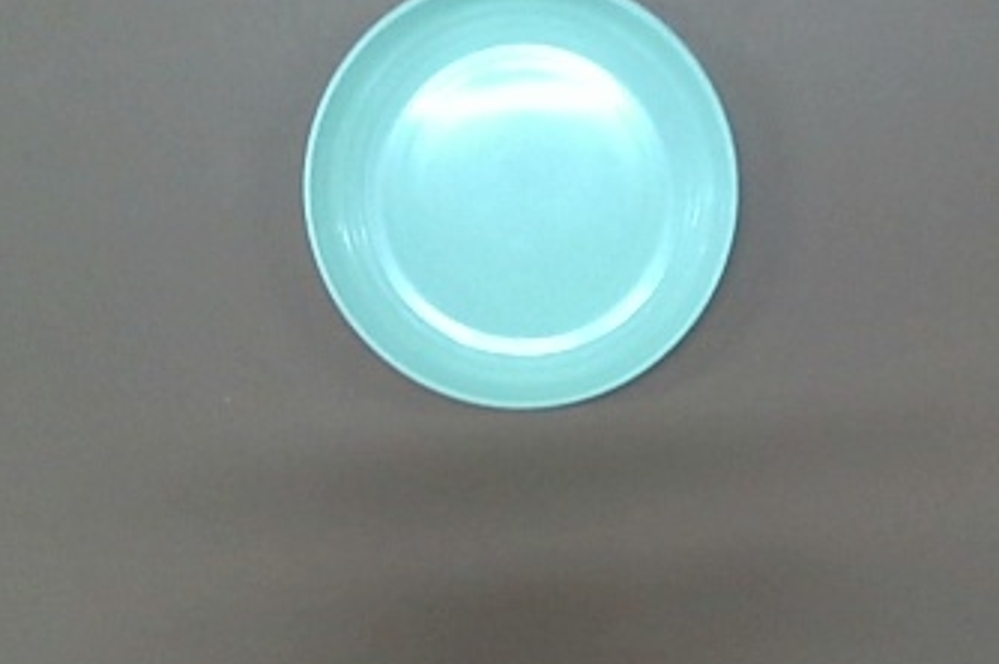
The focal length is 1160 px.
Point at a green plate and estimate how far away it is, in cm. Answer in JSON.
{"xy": [521, 192], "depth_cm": 54.7}
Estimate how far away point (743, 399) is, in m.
0.57
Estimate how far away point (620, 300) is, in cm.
55.4
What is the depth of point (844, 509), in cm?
57.9
